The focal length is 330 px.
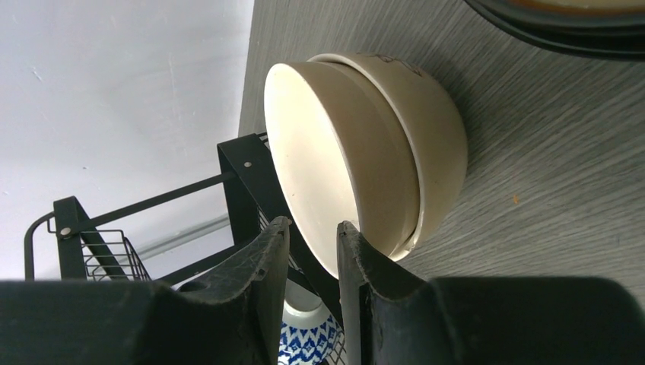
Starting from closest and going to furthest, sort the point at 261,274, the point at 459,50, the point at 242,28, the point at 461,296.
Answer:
the point at 461,296
the point at 261,274
the point at 459,50
the point at 242,28

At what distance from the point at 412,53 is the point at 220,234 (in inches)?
35.58

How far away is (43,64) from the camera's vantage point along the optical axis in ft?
1.048

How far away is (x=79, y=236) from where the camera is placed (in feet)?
0.988

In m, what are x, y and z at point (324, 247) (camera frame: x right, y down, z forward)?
(0.004, 0.038, 0.204)

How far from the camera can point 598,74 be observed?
0.401 ft

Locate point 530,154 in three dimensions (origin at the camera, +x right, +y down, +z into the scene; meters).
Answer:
(0.100, -0.015, 0.154)

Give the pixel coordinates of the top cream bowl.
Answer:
(335,152)

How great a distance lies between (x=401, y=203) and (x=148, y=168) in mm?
548

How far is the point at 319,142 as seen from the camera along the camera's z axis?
21.0cm

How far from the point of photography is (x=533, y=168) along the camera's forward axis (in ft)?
0.509

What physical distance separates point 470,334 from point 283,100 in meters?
0.173

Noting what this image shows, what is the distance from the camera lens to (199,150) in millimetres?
596

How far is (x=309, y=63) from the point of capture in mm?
145

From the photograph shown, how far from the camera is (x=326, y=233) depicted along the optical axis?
20.8cm

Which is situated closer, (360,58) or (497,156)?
(360,58)

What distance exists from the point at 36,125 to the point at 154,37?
180 millimetres

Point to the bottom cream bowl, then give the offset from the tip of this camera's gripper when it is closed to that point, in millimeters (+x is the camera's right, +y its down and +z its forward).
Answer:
[437, 128], offset (55, -43, -5)

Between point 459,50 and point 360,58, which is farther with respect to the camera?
point 459,50
